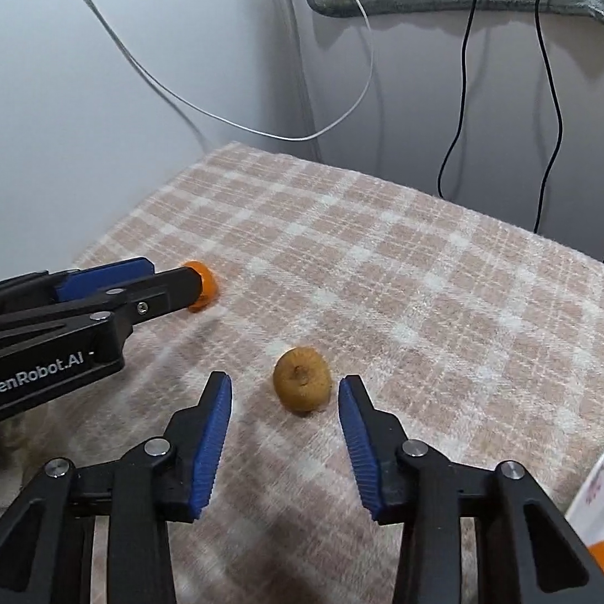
1. How much jaw opening does the brown kiwi located at [302, 375] require?
About 25 mm.
